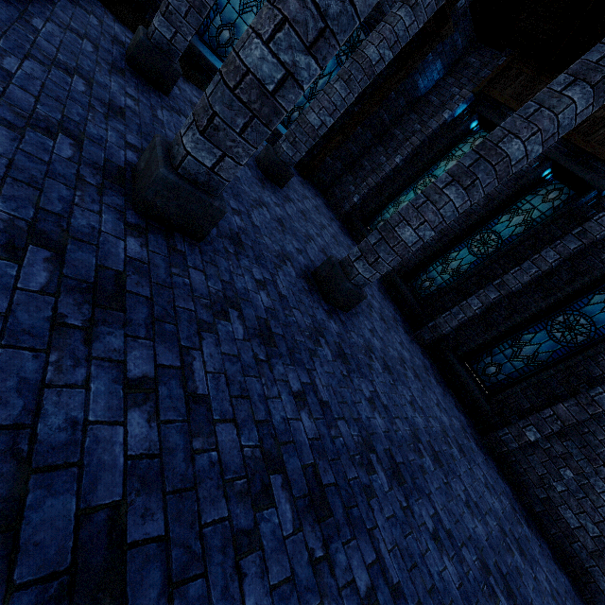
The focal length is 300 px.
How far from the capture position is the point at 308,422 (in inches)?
109

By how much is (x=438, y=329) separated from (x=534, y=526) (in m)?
4.49

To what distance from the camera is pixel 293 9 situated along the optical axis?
212cm

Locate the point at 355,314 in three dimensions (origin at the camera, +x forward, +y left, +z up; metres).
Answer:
(5.88, -1.04, -0.23)

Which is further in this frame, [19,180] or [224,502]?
[19,180]

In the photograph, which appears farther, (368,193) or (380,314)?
(368,193)

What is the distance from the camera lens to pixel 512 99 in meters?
8.83

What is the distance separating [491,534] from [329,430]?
3383mm

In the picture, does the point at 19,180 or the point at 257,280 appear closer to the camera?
the point at 19,180

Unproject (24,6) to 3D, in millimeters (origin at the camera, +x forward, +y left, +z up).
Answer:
(3605, 3318, 3532)

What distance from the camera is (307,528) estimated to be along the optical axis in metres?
2.06

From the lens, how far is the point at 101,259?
216cm

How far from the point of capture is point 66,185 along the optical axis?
7.70ft

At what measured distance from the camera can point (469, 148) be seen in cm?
980

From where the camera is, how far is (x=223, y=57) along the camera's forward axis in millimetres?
8609

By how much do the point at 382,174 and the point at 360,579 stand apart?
37.6 feet

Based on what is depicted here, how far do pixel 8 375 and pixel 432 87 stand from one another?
45.2ft

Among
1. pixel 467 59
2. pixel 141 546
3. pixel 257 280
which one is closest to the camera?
pixel 141 546

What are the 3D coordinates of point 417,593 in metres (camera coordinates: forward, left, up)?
(2.46, -0.93, -2.36)

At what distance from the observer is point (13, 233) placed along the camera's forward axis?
1.80 meters

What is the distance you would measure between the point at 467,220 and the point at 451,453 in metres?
6.74

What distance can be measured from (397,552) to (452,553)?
3.70 ft

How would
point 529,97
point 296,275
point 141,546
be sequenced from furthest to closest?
point 529,97 > point 296,275 > point 141,546
